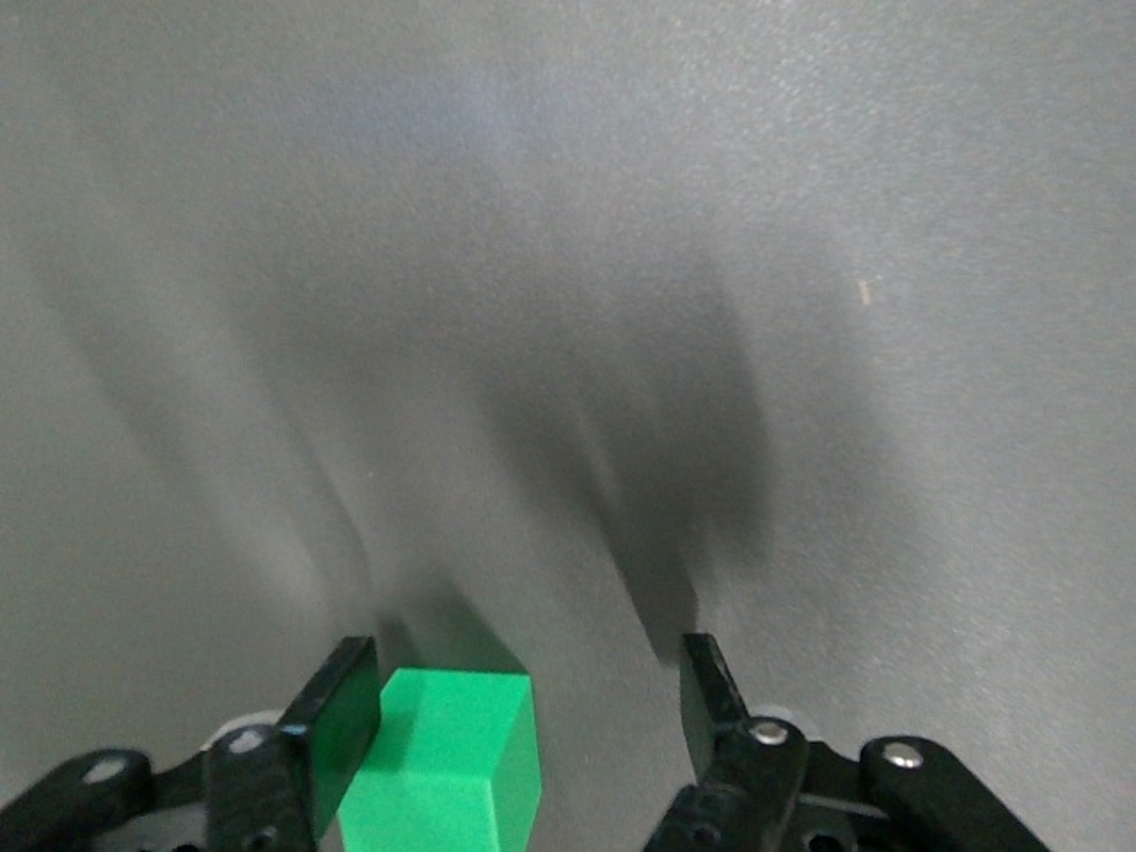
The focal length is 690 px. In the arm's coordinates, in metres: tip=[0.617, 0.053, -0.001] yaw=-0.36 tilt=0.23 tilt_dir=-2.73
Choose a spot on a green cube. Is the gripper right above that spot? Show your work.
Green cube: at (446, 762)
Spot straight below the gripper: (530, 693)
Offset right in the image ≈ -0.011 m
Offset up in the image ≈ 0.002 m
Image right, in the arm's axes = (cos(yaw), sin(yaw)) = (cos(-0.36), sin(-0.36)) = (0.936, -0.352)
Image up, in the arm's axes = (-sin(yaw), cos(yaw)) = (0.352, 0.936)
Move = offset right × image right + offset up × image up = -0.011 × (0.936, -0.352) + 0.002 × (0.352, 0.936) = (-0.010, 0.006) m
New position = tip + move = (0.617, 0.053) + (-0.010, 0.006) = (0.607, 0.059) m
Length of the move = √((-0.010)² + 0.006²) = 0.012 m
Lined up (within 0.02 m)? 0.012 < 0.02, so yes
